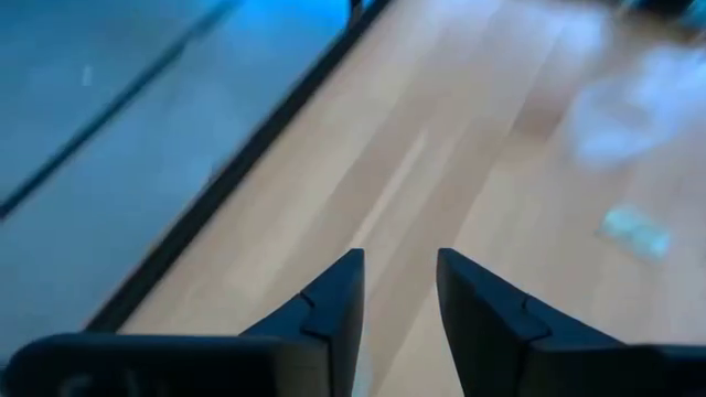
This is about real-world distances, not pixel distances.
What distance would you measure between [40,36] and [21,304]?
129.0 cm

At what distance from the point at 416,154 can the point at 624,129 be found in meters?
0.26

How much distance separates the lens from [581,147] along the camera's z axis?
41.9cm

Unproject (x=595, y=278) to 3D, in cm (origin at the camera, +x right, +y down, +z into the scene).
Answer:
(23.7, 7.6, 35.1)

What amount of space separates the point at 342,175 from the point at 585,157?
28.3cm

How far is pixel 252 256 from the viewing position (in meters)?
0.37

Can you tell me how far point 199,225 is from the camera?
0.39 meters

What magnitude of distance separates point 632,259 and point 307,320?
1.360 feet

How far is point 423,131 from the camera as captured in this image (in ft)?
1.43

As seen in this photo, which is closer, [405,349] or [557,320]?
[557,320]

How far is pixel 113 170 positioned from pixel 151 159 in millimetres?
144

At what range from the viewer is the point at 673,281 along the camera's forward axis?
1.140ft

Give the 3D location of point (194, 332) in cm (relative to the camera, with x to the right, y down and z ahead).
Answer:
(-15.5, 12.5, 34.2)

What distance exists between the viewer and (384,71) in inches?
18.94

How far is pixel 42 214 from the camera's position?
4.049 ft

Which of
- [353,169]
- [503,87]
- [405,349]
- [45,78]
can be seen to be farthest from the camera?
[45,78]

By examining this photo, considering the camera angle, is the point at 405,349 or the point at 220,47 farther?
the point at 220,47

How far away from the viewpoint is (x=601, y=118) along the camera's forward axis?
1.429ft

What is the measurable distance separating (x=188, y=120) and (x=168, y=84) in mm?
240

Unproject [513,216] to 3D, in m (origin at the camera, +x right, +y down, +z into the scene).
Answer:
(0.169, 0.016, 0.383)

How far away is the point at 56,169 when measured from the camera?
4.312ft

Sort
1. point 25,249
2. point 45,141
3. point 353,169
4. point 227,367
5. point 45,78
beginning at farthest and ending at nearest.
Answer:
1. point 45,78
2. point 45,141
3. point 25,249
4. point 353,169
5. point 227,367

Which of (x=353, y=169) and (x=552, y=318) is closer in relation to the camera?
(x=552, y=318)
